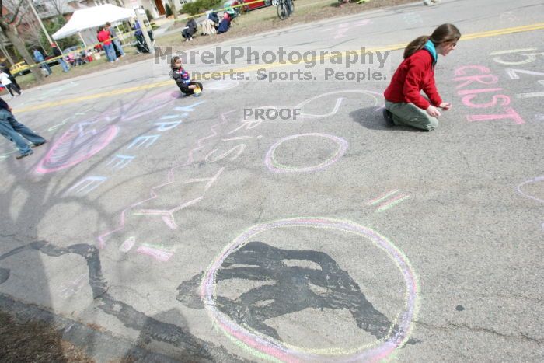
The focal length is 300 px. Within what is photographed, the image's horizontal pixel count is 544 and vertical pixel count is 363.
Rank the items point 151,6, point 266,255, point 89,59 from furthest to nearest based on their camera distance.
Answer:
point 151,6
point 89,59
point 266,255

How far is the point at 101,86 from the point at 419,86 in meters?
12.2

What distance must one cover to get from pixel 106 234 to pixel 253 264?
2143 millimetres

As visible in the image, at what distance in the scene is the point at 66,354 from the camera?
2.59 m

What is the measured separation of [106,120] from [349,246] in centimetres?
758

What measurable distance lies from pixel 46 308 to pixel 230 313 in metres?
2.05

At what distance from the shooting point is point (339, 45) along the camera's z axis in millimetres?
8539

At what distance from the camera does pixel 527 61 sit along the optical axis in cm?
507

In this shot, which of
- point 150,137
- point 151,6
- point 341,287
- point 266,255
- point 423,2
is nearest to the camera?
point 341,287

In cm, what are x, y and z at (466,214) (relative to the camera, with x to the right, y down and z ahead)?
(178, 31, 278)

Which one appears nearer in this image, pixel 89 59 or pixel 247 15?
pixel 247 15

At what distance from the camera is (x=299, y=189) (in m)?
3.66

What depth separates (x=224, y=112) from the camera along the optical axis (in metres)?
6.34

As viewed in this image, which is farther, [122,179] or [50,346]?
[122,179]

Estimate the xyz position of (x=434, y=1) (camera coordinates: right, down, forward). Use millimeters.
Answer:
(5505, -6126, 10320)

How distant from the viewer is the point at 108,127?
291 inches

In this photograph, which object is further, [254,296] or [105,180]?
[105,180]

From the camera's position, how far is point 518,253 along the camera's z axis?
7.75 feet

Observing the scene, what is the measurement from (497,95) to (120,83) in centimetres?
1169

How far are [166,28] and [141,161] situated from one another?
91.1 ft

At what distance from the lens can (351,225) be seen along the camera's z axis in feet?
9.84

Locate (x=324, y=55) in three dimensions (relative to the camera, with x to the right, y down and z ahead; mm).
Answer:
(1375, -3300, 7961)

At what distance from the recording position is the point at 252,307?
252 cm
